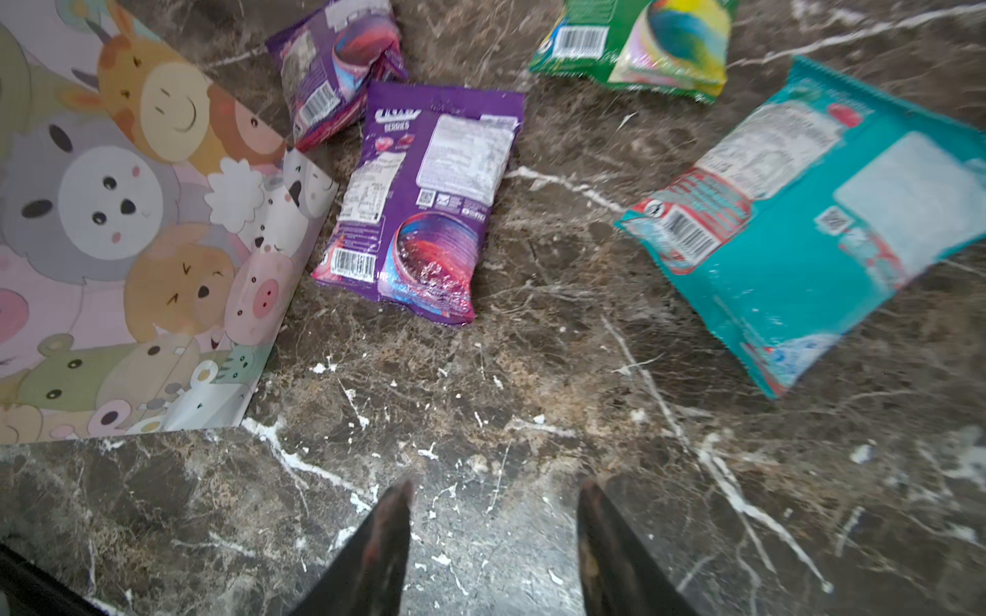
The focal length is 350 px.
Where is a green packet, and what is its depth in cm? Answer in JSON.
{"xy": [631, 43], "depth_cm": 23.4}
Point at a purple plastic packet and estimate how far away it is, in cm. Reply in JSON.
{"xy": [405, 245], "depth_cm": 24.2}
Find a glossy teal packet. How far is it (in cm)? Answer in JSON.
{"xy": [837, 195], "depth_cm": 18.4}
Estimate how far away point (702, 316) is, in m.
0.213
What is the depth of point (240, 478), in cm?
27.4
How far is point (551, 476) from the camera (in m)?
0.220
